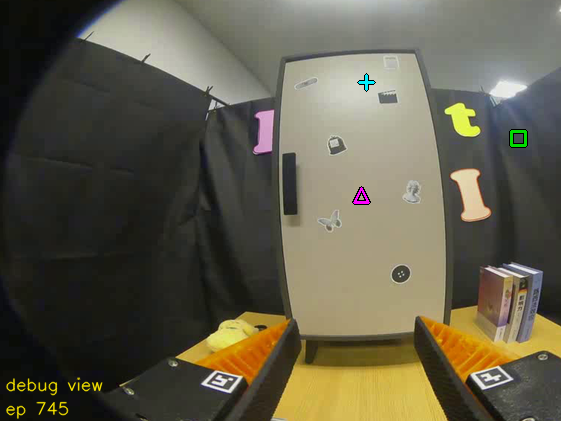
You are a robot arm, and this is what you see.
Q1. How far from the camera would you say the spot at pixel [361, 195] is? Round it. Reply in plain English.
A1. Approximately 18 in.

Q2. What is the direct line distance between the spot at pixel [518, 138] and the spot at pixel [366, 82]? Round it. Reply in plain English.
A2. Straight line: 38 in.

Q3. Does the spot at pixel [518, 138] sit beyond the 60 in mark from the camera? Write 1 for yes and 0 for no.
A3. 0

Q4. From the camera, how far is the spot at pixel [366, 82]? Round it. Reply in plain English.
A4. 18 in or so.

